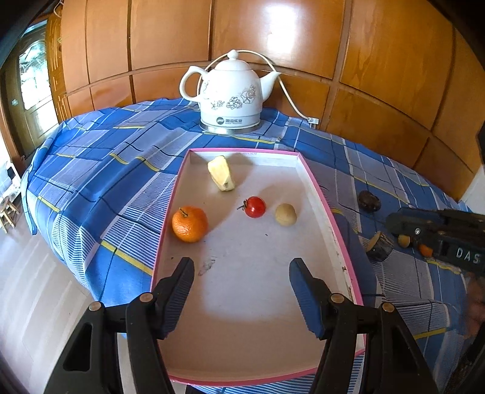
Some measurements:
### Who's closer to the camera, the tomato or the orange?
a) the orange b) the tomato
a) the orange

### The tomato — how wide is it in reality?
2.7 centimeters.

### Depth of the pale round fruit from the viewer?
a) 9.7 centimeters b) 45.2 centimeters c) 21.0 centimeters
c) 21.0 centimeters

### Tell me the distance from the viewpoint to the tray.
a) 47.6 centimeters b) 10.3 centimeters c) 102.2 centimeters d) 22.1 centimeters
d) 22.1 centimeters

